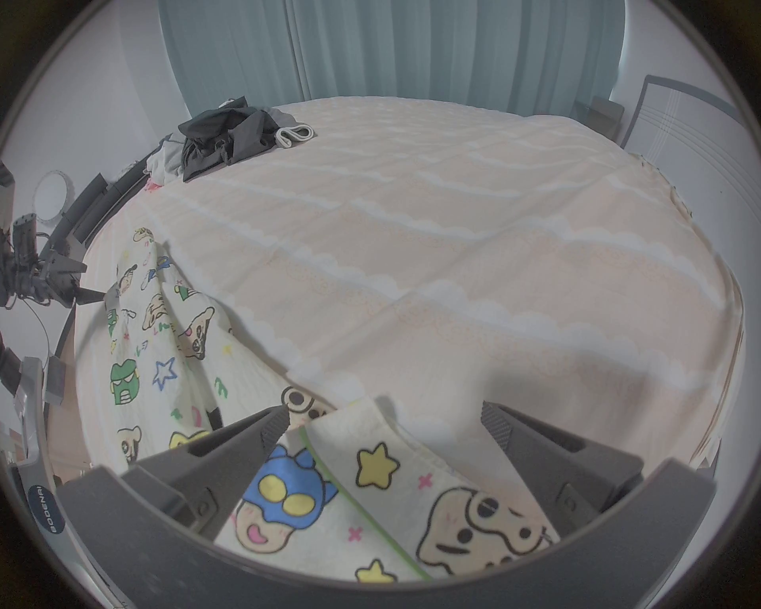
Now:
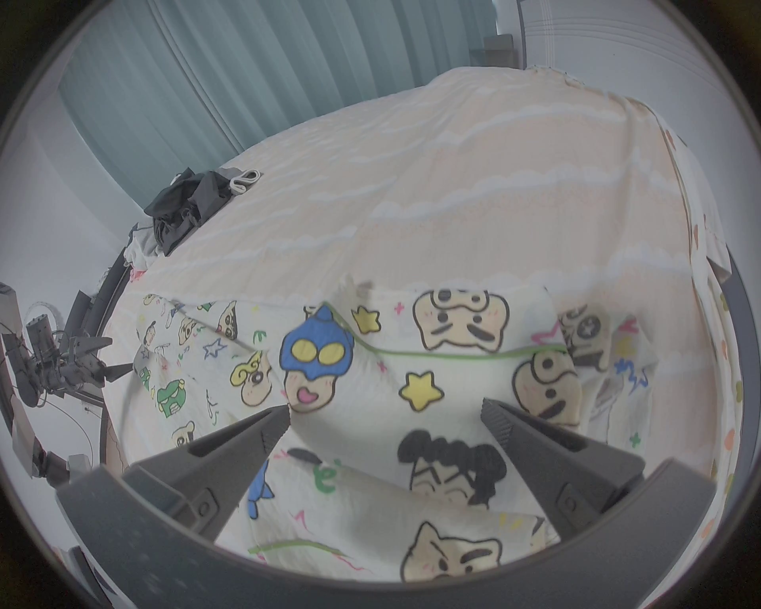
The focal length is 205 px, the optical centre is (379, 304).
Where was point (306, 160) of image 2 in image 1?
[368, 142]
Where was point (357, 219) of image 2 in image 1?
[402, 274]
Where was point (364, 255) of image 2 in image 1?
[394, 344]
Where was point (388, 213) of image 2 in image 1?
[447, 299]
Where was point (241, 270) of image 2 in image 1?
[242, 255]
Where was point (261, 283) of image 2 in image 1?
[257, 294]
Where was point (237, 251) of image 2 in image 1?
[248, 225]
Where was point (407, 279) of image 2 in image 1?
[434, 414]
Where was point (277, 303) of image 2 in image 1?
[265, 337]
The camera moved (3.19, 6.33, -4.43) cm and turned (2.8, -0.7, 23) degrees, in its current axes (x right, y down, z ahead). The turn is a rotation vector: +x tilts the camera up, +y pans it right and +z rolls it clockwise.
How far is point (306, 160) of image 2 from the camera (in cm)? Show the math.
Same point in image 1: (368, 142)
Lens distortion: too large to triangulate
Depth ≈ 38.6 cm
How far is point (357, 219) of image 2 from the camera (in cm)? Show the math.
Same point in image 1: (402, 274)
Lens distortion: small
With the camera's turn undone = (402, 274) rotated by (-2.8, 0.7, -23) degrees = (393, 277)
Shift in y = 277 - 219 = 58 px
Pixels from centre = 277 - 304 = -27 px
Depth = (focal length * move down - pixels from centre * move ahead) / shift = (205 * 6.33 - (-27) * (-4.43)) / 58 = (1297.65 - 119.61) / 58 = 1178.04 / 58 = 20.3 cm
